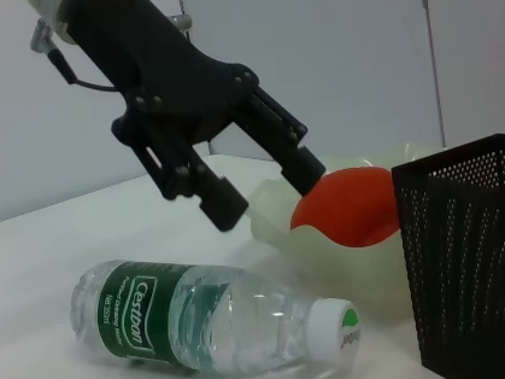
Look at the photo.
Query: Should the operator aim the camera further left or right to push the pen holder at 504,269 out of the frame sooner?
Result: Left
Query: A tray lid slides in from the camera's right side. Which is hidden last: the orange at 353,209 or the bottle at 203,318?
Result: The bottle
Query: If this image loads line by line from the bottom up, which of the orange at 353,209 or the bottle at 203,318 appears on screen first?
Result: The bottle
Query: Suppose the picture is reflected across a vertical line. Would the orange at 353,209 then sit to the right or left of the bottle at 203,318?
Result: Left
Query: Does the left side of the frame lie nearer to the pen holder at 504,269 than the right side does?
Result: No
